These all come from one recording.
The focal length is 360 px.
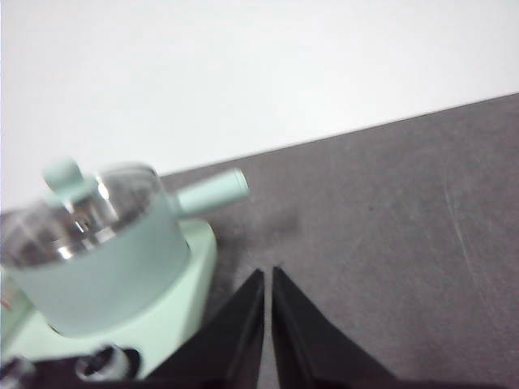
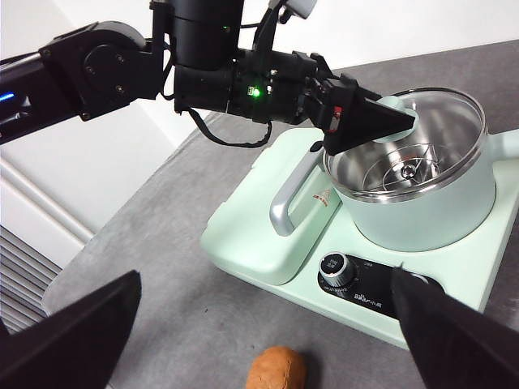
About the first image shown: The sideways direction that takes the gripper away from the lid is right.
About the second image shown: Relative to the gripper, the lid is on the right.
